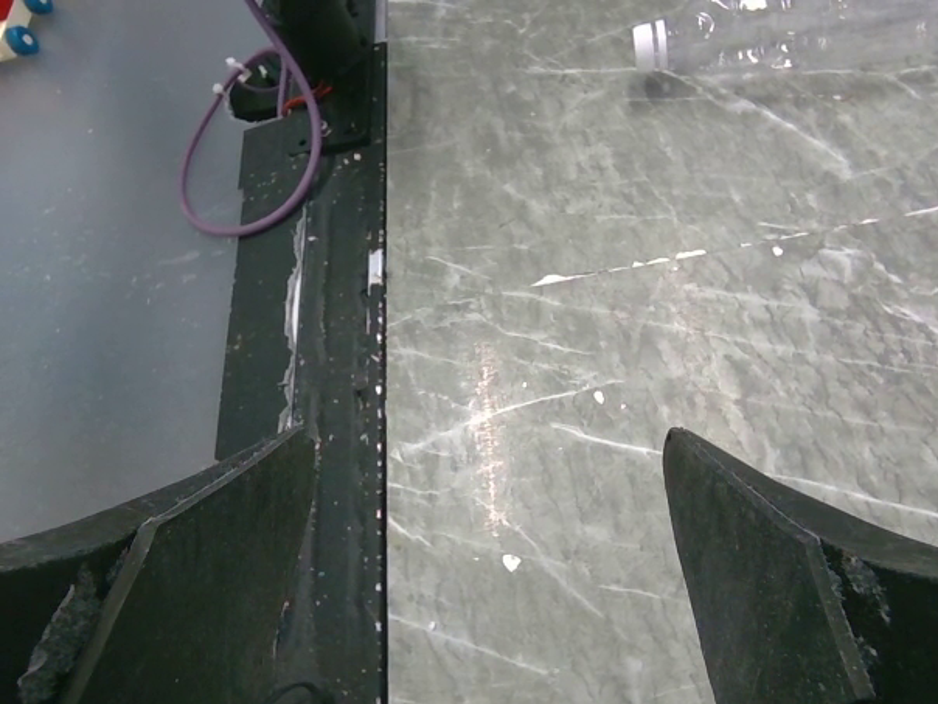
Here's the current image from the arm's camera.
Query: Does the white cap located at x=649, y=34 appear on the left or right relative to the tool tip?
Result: Right
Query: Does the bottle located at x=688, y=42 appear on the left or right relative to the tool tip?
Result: Right
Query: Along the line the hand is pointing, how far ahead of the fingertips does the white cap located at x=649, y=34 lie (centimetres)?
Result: 34.9 cm
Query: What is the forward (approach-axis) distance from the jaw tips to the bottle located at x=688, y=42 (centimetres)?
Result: 34.0 cm
